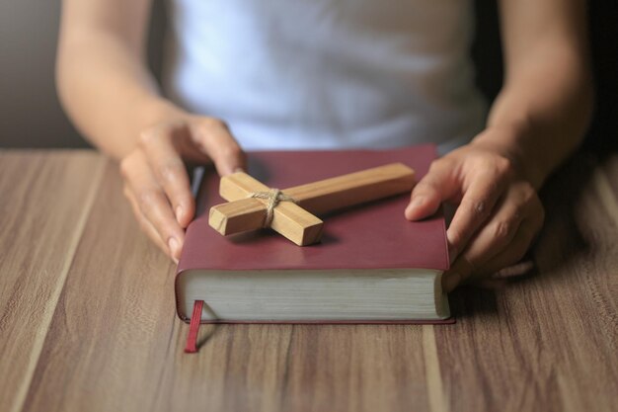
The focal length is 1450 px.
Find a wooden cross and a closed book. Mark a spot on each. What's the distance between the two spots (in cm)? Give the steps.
Wooden cross: pixel (301, 201), depth ≈ 80.1 cm
Closed book: pixel (328, 268), depth ≈ 75.6 cm
Difference across the image ≈ 3.8 cm
Depth difference = 80.1 − 75.6 = 4.5 cm
Distance = √(difference across the image² + depth difference²) = √(3.8² + 4.5²) = 5.9 cm
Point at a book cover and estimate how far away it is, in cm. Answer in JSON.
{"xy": [342, 228], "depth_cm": 79.6}
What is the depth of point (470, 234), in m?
0.802
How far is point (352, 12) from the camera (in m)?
1.008
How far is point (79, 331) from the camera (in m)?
0.781
